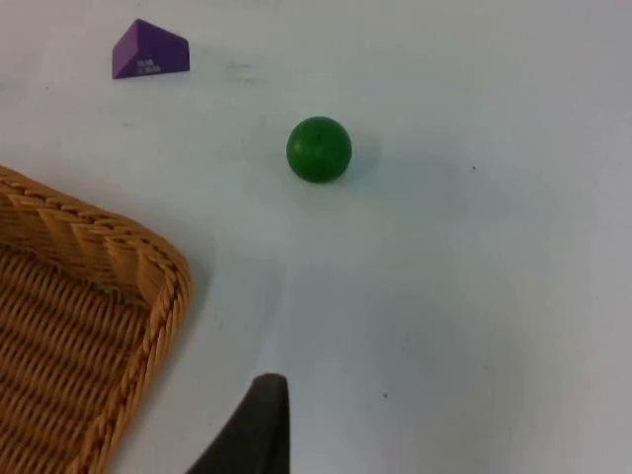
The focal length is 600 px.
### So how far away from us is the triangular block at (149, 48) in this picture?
~44.2 centimeters

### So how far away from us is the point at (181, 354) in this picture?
~38.4 centimeters

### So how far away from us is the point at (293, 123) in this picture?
~44.1 centimeters

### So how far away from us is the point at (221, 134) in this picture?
~44.1 centimeters

